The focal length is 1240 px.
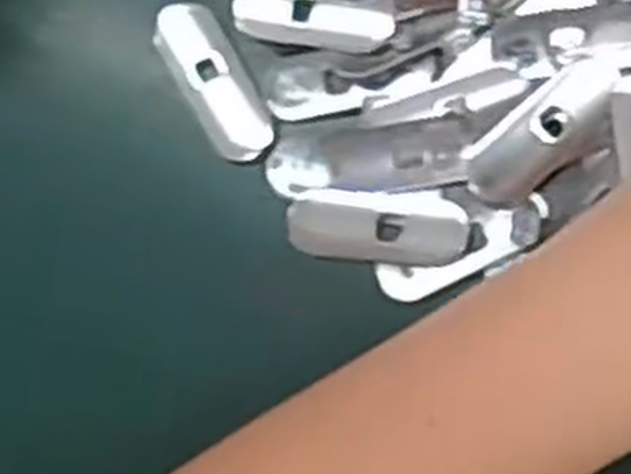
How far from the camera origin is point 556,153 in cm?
33.8

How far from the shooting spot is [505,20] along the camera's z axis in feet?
1.112

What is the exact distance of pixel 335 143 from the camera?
35.3cm

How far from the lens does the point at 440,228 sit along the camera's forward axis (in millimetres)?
346

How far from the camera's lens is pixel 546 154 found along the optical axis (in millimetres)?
338

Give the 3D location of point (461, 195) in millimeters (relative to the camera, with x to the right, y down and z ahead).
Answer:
(42, -12, 346)

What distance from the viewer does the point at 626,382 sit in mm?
260

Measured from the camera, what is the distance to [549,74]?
0.335 metres

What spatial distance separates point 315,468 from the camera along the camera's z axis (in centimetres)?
28.4

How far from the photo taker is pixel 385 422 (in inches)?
10.99

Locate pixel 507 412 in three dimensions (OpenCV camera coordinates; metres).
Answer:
(0.042, 0.038, 0.269)
